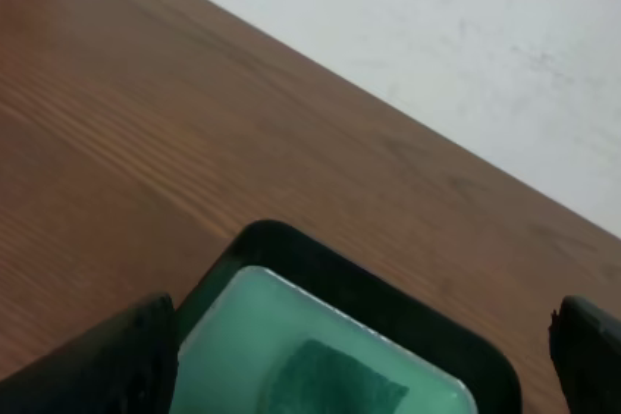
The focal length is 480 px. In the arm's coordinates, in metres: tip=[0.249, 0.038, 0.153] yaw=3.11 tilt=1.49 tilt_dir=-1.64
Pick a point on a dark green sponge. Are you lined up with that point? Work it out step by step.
Dark green sponge: at (325, 383)
Going straight down, the gripper lands: below the picture
Error right in the picture ≈ 0.057 m
Error up in the picture ≈ 0.093 m
Picture right, in the arm's axes = (cos(yaw), sin(yaw)) = (cos(3.11), sin(3.11)) = (-1.000, 0.032)
Picture up, in the arm's axes = (-sin(yaw), cos(yaw)) = (-0.032, -1.000)
Move = error right × picture right + error up × picture up = 0.057 × (-1.000, 0.032) + 0.093 × (-0.032, -1.000) = (-0.060, -0.091) m
Goal = tip + move = (0.249, 0.038) + (-0.060, -0.091) = (0.189, -0.053) m
Length of the move = √((-0.060)² + (-0.091)²) = 0.109 m
Lined up (within 0.02 m)? 0.109 ≥ 0.02, so no
